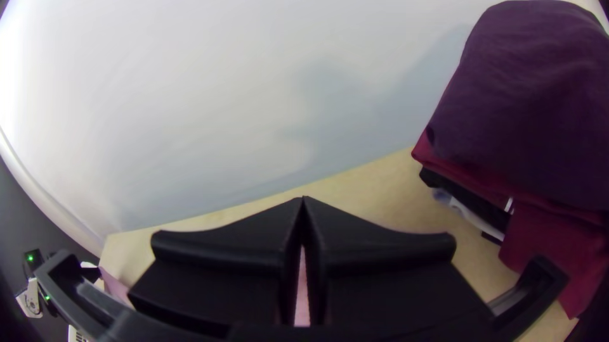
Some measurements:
<question>Order the spot at (436, 230) and the spot at (332, 144) by distance to the camera: which is closest?</question>
<answer>spot at (436, 230)</answer>
<question>Order the spot at (328, 225) and the spot at (389, 26) by distance to the camera: which is closest?</question>
<answer>spot at (328, 225)</answer>
<question>Order the spot at (347, 189) and the spot at (322, 9) by distance to the camera: which is closest?</question>
<answer>spot at (322, 9)</answer>
<question>The spot at (322, 9) to the spot at (328, 225), how far? Measure in inches. Number only.</question>
<answer>9.0</answer>
<question>How much is the distance from the spot at (389, 26) to the spot at (436, 230)? Measure in inches. Number only.</question>
<answer>9.0</answer>
<question>Say how far the spot at (301, 25) is from the spot at (332, 144). Measure in inches. Number only.</question>
<answer>6.9</answer>
